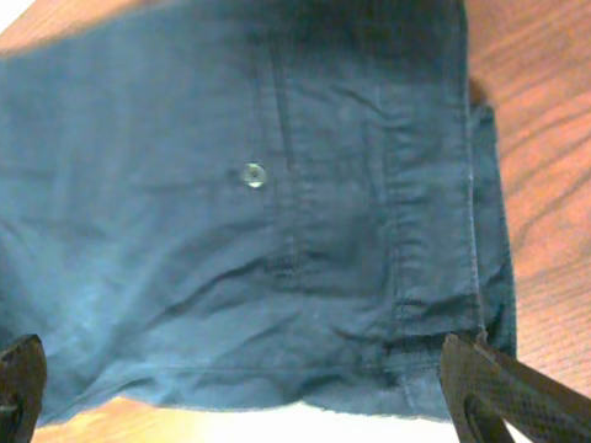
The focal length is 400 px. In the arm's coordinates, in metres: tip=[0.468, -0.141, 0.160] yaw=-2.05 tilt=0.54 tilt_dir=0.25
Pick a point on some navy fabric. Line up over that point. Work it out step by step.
Navy fabric: at (214, 293)
Where the gripper would land: (334, 273)
Gap right in the image ≈ -0.074 m
Gap up in the image ≈ -0.017 m
Image right, in the arm's axes = (cos(yaw), sin(yaw)) = (cos(-2.05), sin(-2.05)) = (-0.461, -0.887)
Image up, in the arm's axes = (-sin(yaw), cos(yaw)) = (0.887, -0.461)
Move = gap right × image right + gap up × image up = -0.074 × (-0.461, -0.887) + (-0.017) × (0.887, -0.461) = (0.019, 0.073) m
Target = tip + move = (0.468, -0.141) + (0.019, 0.073) = (0.487, -0.068) m
Length of the move = √(0.019² + 0.073²) = 0.075 m
Lined up already (within 0.02 m)? 0.075 ≥ 0.02, so no
